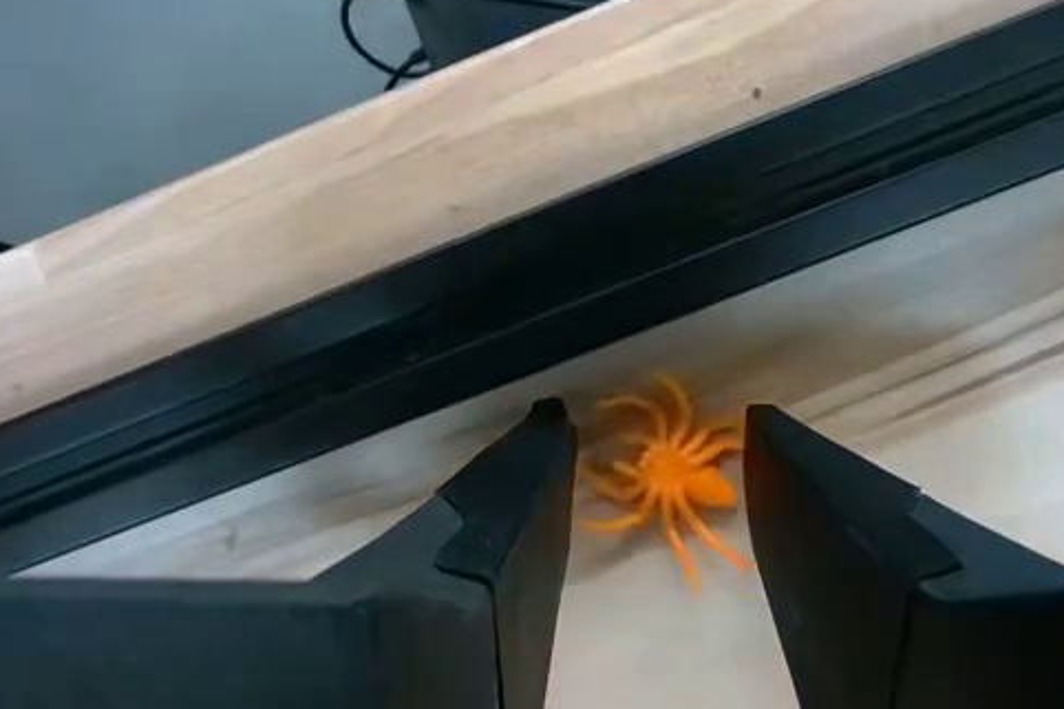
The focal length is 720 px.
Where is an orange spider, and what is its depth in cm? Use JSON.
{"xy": [661, 475], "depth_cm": 10.8}
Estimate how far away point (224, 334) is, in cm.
9.6
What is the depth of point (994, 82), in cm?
9.1
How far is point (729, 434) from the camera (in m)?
0.108
